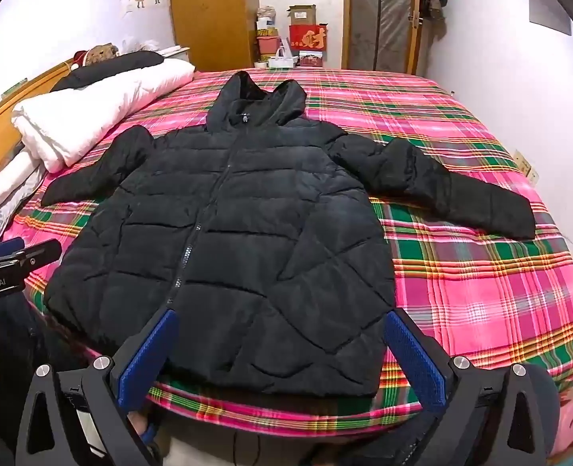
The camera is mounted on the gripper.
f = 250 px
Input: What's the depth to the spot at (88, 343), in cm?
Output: 21.4 cm
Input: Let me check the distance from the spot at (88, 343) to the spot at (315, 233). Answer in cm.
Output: 34.0 cm
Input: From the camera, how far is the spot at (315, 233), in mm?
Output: 303 mm
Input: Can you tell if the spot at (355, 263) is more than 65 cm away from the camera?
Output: no
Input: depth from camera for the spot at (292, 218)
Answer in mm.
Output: 322 mm
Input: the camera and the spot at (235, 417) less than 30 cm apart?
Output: yes
